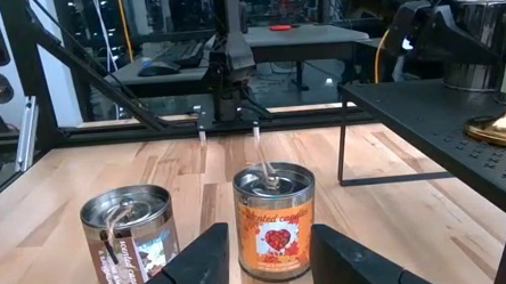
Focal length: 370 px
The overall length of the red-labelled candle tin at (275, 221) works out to 4.5 in.
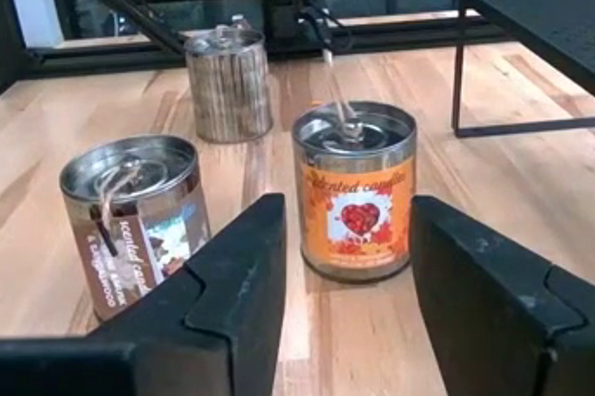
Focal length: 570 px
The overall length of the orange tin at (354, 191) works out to 4.5 in.
